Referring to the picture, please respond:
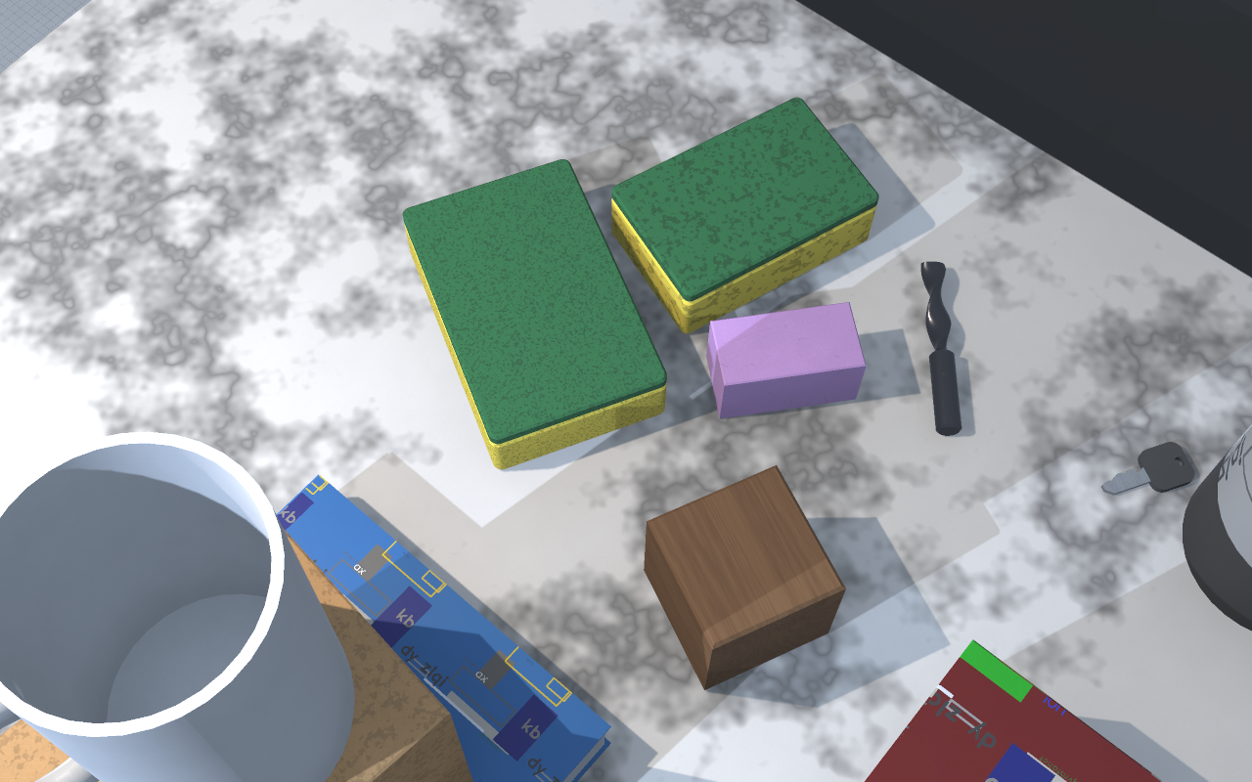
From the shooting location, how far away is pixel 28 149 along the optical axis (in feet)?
2.247

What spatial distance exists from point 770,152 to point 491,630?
0.760 ft

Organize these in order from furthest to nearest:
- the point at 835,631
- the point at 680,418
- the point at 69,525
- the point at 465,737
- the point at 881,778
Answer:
the point at 680,418 > the point at 835,631 > the point at 465,737 > the point at 881,778 > the point at 69,525

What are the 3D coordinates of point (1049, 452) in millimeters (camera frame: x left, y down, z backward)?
(-169, 24, -623)

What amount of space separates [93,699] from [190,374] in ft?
0.719

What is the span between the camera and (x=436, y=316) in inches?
25.14

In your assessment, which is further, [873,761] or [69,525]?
[873,761]

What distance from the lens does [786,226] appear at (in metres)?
0.631

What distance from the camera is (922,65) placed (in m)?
1.166

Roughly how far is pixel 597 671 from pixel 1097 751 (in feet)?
0.598

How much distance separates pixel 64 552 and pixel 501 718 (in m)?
0.195

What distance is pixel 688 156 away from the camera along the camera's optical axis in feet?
2.119

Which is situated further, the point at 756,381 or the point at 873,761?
the point at 756,381

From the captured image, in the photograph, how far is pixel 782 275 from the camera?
64.7 centimetres

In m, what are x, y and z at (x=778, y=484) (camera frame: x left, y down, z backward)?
(-0.055, 0.034, -0.558)

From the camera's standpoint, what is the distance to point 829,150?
64.8 cm

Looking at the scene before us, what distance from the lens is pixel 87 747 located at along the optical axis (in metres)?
0.350
